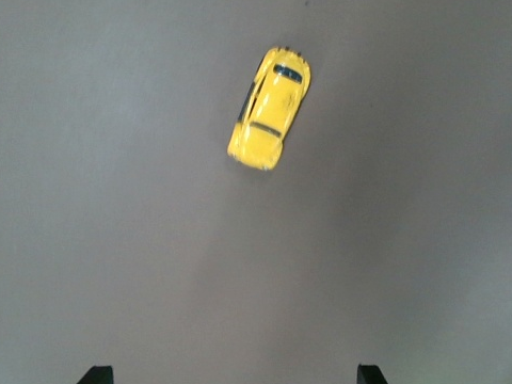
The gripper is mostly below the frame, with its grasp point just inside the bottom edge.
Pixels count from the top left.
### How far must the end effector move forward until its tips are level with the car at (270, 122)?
19.7 cm.

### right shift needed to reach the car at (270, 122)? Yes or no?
Yes.

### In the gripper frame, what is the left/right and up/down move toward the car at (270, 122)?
1.7 cm to the right; 12.5 cm up.

